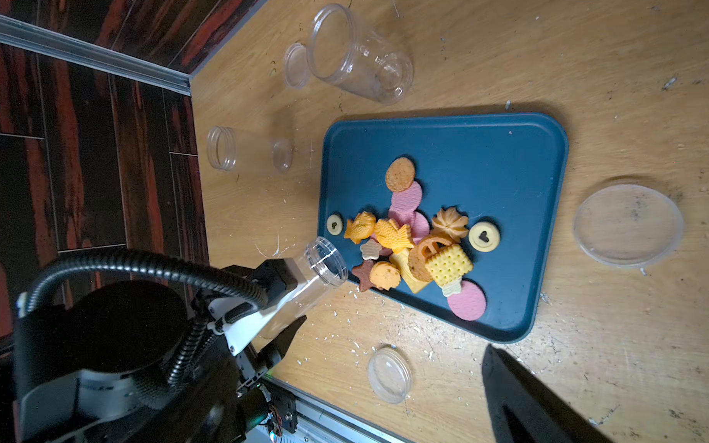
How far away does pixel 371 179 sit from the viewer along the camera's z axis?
1.208 ft

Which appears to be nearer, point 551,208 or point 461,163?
point 551,208

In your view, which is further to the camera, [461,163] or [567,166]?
[461,163]

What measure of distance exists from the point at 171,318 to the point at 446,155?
0.955 feet

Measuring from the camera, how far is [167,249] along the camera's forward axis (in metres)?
0.722

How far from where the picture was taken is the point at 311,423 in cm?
49.2

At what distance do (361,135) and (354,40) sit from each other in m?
0.143

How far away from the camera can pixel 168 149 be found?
2.410 ft

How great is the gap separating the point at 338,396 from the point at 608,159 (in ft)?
1.541

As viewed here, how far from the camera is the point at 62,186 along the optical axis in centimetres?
58.1

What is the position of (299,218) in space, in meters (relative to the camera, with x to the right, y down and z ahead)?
(-0.099, -0.006, 0.475)

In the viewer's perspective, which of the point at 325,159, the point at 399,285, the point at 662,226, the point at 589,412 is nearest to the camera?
the point at 662,226

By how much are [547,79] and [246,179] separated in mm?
538

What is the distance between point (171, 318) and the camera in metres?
0.170

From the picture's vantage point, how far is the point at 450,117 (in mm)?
289

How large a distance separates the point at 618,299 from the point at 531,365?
99 millimetres

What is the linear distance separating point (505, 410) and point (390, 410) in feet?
1.208

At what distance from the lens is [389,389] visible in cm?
37.7

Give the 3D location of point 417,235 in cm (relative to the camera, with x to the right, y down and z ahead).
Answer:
(8.0, 1.6, 32.5)

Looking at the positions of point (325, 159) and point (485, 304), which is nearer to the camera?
point (485, 304)

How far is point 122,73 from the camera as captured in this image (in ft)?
2.139

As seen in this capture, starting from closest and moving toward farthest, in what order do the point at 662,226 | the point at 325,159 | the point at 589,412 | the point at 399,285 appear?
the point at 662,226 → the point at 589,412 → the point at 399,285 → the point at 325,159

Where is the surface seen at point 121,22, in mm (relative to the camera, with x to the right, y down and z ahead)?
(-487, -389, 543)
